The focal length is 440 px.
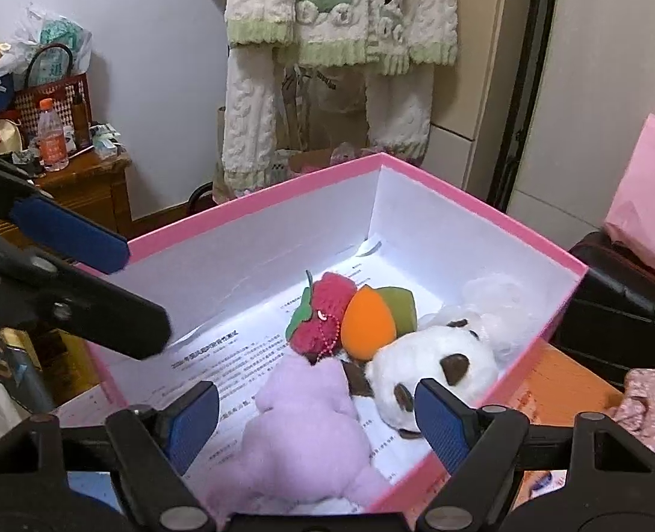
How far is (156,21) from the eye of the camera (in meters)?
1.171

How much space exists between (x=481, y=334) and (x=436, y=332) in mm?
39

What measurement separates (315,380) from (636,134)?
0.876 m

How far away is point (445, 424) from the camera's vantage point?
11.3 centimetres

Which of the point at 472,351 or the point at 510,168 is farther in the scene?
the point at 510,168

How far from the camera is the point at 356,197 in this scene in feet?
1.299

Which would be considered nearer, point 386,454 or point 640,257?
point 386,454

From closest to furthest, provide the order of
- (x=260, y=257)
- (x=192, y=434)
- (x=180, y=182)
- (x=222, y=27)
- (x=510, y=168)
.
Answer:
(x=192, y=434), (x=260, y=257), (x=510, y=168), (x=222, y=27), (x=180, y=182)

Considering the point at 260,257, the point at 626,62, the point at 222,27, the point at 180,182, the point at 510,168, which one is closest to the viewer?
the point at 260,257

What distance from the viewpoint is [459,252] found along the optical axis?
36.4 cm

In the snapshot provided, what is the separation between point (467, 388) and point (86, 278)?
0.703 ft

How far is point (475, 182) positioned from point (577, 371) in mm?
957

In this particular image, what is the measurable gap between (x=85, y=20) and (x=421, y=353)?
1.318 metres

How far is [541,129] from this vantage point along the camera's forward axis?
899 mm

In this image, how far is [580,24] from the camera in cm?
72.9

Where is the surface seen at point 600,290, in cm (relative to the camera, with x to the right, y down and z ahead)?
(51.4, 4.0, 73.3)

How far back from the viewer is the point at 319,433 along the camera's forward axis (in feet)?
0.811

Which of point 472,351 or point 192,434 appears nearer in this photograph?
point 192,434

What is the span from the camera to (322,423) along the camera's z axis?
0.825 ft

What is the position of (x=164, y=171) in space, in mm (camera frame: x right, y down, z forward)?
(-566, -336, 1478)

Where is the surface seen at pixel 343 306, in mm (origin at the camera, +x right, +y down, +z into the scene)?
(12, 29, 324)

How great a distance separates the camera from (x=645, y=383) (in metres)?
0.264

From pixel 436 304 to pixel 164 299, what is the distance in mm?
232
